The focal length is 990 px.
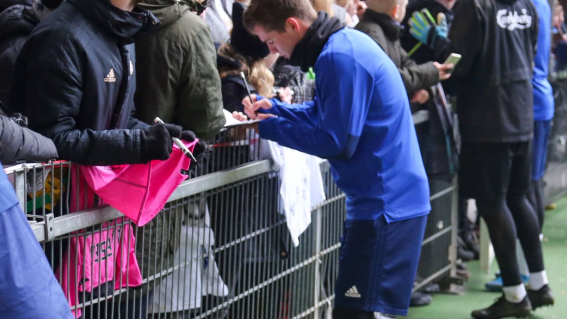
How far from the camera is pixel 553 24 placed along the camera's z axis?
7734 mm

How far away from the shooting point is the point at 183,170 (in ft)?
10.8

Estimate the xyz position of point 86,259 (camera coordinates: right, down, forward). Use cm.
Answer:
(-59, 30, 297)

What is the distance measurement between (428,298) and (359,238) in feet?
7.71

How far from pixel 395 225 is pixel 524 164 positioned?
7.09ft

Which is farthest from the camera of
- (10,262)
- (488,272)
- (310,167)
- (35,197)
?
(488,272)

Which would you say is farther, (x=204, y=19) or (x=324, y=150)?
(x=204, y=19)

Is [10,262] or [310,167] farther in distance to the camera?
[310,167]

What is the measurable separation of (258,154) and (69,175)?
122cm

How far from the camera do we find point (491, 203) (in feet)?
18.0

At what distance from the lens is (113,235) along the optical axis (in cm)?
310

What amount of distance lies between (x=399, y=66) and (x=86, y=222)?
2.51m

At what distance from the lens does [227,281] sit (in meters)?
3.79

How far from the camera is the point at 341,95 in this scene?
3503 mm

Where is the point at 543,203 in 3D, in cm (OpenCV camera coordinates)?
(171, 29, 649)

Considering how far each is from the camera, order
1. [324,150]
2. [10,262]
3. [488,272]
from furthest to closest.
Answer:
[488,272]
[324,150]
[10,262]

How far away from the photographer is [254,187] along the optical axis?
3934 millimetres

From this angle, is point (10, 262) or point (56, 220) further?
point (56, 220)

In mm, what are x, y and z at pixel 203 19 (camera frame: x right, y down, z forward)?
(-310, -538, 3791)

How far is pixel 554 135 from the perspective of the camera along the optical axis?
7722 millimetres

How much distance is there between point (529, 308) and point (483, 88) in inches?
49.3

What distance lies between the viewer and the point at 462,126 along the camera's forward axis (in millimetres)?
5524

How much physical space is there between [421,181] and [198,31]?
101 centimetres
